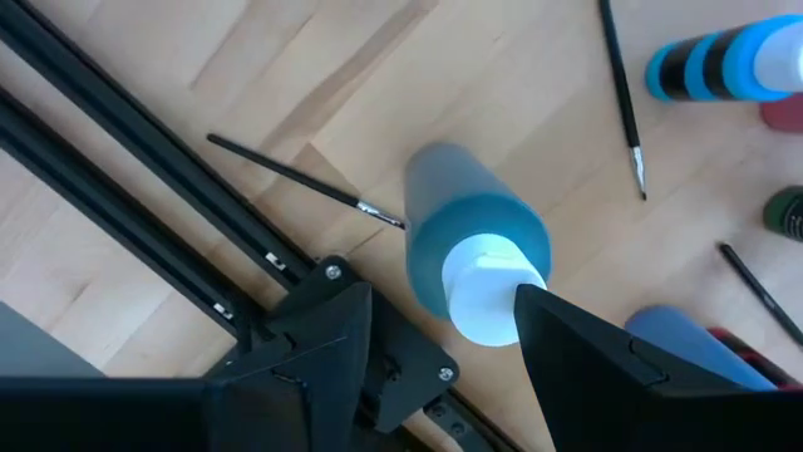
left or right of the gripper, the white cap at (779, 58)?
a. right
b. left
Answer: a
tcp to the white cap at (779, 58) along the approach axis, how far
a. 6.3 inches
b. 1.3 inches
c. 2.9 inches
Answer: c
